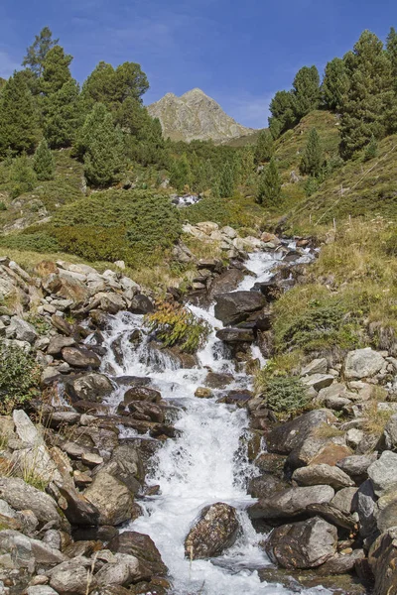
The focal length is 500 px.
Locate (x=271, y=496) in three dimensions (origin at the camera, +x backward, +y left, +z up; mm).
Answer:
(-8648, -1270, -3464)

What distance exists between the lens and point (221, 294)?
62.4ft

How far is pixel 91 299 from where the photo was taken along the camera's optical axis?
1689 centimetres

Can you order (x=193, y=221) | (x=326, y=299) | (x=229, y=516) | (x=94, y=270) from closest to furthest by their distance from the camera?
(x=229, y=516)
(x=326, y=299)
(x=94, y=270)
(x=193, y=221)

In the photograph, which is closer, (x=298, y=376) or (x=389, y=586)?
(x=389, y=586)

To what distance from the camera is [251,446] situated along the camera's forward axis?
34.5 ft

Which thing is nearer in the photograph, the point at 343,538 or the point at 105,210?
the point at 343,538

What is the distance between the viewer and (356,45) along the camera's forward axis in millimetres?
46094

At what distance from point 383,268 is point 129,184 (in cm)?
3010

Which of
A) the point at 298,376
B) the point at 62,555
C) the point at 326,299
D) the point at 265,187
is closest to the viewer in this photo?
the point at 62,555

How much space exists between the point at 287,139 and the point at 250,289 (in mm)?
46496

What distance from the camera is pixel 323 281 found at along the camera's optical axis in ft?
54.2

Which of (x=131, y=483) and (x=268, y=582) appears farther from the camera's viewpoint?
(x=131, y=483)

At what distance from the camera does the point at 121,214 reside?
84.5 ft

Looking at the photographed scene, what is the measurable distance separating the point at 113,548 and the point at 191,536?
51.7 inches

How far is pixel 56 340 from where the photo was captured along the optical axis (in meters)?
14.0

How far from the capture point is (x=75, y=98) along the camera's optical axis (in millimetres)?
52281

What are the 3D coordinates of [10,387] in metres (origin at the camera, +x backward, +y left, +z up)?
(-10.53, 3.99, -1.90)

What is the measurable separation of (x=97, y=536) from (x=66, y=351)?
6778 mm

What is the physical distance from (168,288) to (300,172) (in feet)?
108

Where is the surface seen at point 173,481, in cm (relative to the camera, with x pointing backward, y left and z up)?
(-1003, 51, -372)

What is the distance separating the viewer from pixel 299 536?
7.63 m

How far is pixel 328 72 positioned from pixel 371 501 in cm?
6537
